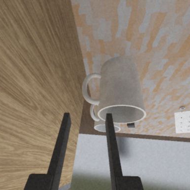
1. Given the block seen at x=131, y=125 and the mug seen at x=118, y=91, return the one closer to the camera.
mug
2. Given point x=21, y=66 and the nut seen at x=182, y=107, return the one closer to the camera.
point x=21, y=66
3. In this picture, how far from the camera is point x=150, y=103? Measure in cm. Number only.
37.0
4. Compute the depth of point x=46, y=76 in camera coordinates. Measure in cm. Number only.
33.4
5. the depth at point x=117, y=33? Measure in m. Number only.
0.185
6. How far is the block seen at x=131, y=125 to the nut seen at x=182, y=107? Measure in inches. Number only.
7.7
